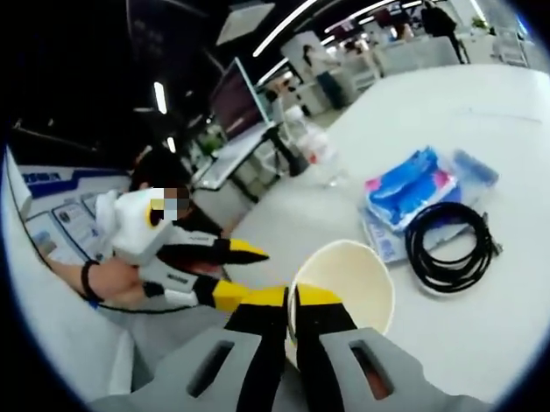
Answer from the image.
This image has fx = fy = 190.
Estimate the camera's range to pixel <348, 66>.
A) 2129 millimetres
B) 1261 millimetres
A)
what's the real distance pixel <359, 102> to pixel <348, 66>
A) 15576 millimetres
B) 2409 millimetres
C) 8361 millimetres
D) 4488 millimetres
B)
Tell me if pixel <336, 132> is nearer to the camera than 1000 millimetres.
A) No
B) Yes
B)
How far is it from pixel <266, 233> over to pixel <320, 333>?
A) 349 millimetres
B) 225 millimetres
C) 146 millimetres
A)
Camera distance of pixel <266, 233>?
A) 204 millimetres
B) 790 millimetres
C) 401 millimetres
C)
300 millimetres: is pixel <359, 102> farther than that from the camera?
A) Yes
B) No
A)
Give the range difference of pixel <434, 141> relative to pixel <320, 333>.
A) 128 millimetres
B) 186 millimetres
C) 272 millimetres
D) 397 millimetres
B)
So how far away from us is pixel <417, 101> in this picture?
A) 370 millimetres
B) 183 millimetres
A)
